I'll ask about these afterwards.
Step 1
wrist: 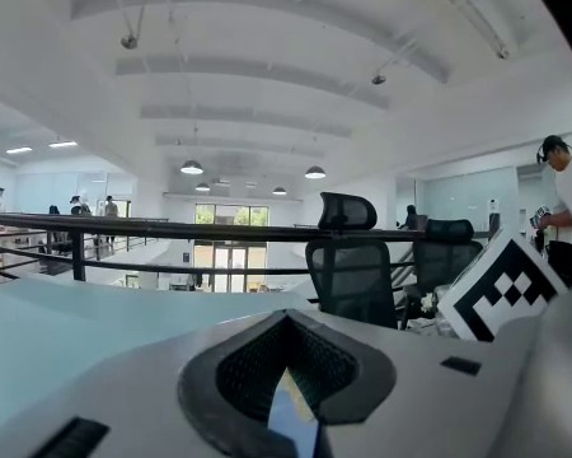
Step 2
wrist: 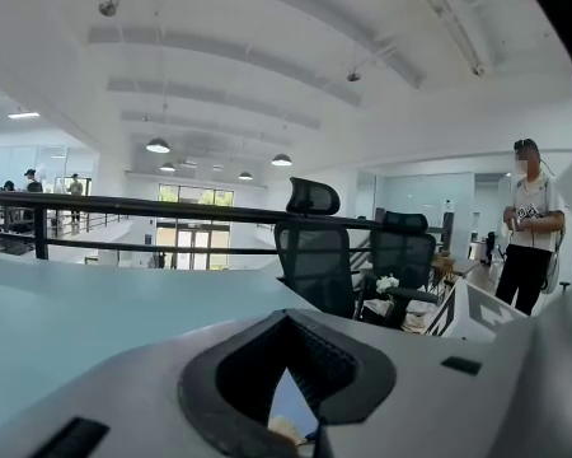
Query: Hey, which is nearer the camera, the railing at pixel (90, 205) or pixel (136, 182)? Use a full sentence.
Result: When the railing at pixel (90, 205) and pixel (136, 182) are compared by distance to the camera, the closer is the railing at pixel (90, 205).
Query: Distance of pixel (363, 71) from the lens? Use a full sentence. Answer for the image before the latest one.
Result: Pixel (363, 71) is at a depth of 2.78 meters.
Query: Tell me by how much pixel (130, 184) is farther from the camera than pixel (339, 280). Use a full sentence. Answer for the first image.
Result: Seen from the camera, pixel (130, 184) lies further off than pixel (339, 280) by about 3.33 meters.
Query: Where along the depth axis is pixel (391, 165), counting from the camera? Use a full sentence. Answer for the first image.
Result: The estimated depth of pixel (391, 165) from the camera is 3.96 meters.
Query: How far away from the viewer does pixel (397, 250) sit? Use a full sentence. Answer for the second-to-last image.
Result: Looking through the camera, pixel (397, 250) is about 3.19 meters away.
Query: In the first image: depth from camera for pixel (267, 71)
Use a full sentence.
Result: In camera coordinates, pixel (267, 71) has a depth of 2.76 meters.
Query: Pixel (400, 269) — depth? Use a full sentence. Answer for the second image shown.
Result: The distance from the camera to pixel (400, 269) is 1.37 meters.
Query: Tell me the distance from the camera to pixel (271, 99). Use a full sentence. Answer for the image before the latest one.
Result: The picture puts pixel (271, 99) at a depth of 3.61 meters.
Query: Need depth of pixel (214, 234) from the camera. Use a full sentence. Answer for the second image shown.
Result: The picture puts pixel (214, 234) at a depth of 6.72 meters.
